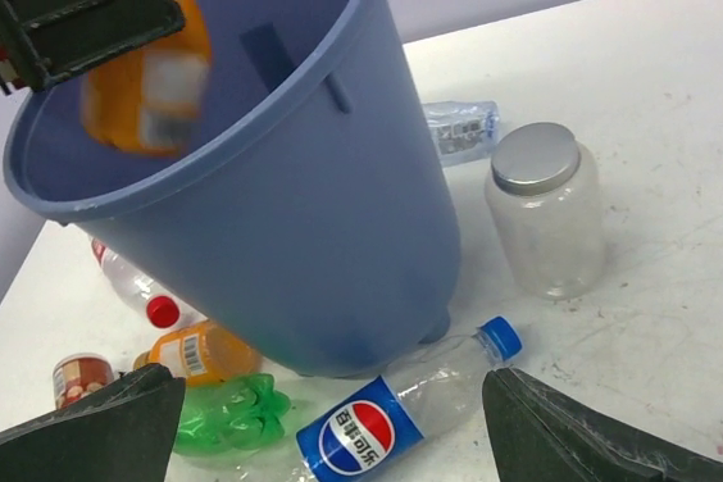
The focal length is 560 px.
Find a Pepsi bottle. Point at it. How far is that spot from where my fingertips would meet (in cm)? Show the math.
Where the fingertips would meet: pixel (329, 375), depth ≈ 14.9 cm
Pepsi bottle: pixel (422, 398), depth ≈ 38.4 cm
Ahead = object depth - fingertip depth = 38.4 - 14.9 = 23.5 cm
Right of the fingertips ≈ 5.9 cm
Down from the fingertips ≈ 4.4 cm
Straight-line distance = √(ahead² + right² + down²) = √(23.5² + 5.9² + 4.4²) = 24.6 cm
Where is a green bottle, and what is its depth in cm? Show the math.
Pixel: (230, 422)
Edge pixels: (225, 382), (235, 450)
Apparent size = √((235 - 225)² + (450 - 382)²) = 69 px
True size ≈ 5.5 cm
Distance from the camera = focal length × true size / apparent size = 560 × 5.5 / 69 = 44.6 cm
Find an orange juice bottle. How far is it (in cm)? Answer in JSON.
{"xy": [142, 90], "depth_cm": 28.3}
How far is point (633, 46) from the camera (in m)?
0.527
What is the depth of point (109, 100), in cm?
28.7
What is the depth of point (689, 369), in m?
0.366
